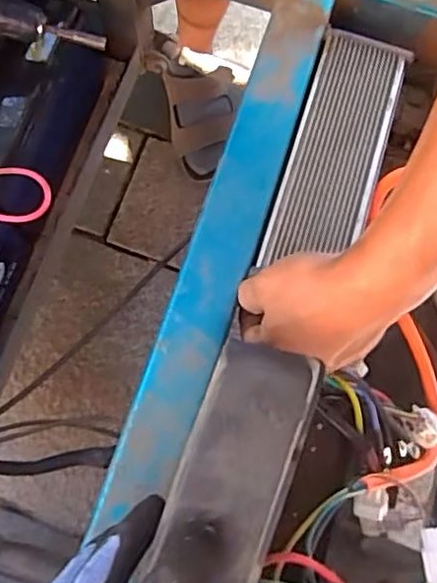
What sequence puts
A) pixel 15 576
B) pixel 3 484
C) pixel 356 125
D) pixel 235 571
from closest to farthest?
pixel 235 571
pixel 356 125
pixel 15 576
pixel 3 484

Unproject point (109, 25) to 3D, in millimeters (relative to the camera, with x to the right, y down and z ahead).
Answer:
(-132, -324, 681)

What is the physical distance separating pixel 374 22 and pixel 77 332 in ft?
2.119

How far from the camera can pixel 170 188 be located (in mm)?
990

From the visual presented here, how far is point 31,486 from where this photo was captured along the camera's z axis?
0.931m

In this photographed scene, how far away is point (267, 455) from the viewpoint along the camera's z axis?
0.332m

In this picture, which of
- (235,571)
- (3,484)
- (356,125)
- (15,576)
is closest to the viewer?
(235,571)

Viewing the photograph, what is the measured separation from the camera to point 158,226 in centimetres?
98.6

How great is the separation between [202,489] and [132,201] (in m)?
0.721

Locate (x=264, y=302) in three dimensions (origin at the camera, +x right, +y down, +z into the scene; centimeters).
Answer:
(3.0, 0.6, 40.5)

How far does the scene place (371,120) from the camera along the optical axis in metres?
0.480

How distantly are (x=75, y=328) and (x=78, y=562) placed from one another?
626 millimetres

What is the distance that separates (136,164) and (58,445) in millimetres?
456

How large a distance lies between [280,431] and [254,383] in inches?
1.09

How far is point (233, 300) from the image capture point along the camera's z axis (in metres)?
0.452

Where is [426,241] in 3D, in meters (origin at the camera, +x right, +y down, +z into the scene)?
(0.106, -0.027, 0.312)

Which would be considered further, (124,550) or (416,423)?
(416,423)

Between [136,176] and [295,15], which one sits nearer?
[295,15]

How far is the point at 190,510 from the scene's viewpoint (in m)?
0.326

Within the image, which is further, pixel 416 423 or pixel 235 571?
pixel 416 423

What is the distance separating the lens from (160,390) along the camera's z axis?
1.435ft

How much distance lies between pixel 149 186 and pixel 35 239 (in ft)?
1.083

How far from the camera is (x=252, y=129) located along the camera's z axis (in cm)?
47.4
